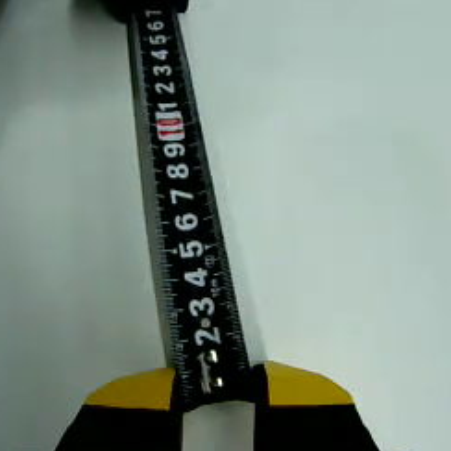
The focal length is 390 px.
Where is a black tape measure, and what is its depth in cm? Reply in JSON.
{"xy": [191, 270], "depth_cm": 11.9}
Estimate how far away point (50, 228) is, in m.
0.143
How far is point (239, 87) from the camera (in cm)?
16.8
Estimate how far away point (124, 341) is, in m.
0.126
